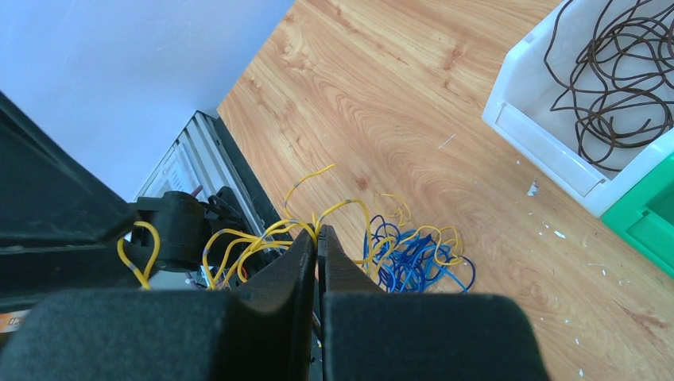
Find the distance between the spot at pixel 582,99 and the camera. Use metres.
0.281 metres from the camera.

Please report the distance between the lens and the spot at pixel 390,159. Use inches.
Depth: 15.1 inches.

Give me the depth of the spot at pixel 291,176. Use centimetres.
About 46.8 centimetres from the camera.

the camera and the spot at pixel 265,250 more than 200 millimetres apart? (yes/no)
yes

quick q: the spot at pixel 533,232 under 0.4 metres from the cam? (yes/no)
yes

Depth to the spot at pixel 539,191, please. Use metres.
Roughly 0.290 metres.

